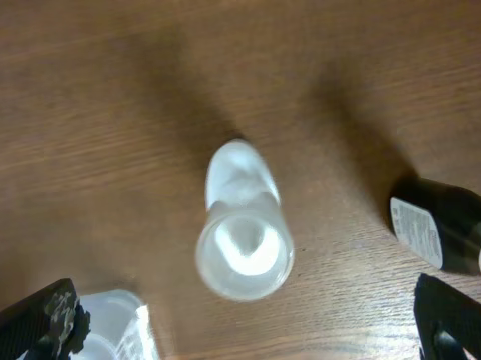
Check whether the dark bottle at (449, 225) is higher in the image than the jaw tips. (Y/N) Y
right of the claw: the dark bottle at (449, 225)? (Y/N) Y
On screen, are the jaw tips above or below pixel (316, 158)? Below
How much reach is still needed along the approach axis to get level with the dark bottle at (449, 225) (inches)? About 2.9 inches
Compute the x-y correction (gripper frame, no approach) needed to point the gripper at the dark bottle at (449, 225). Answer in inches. 4.5 inches to the right, then 0.9 inches down
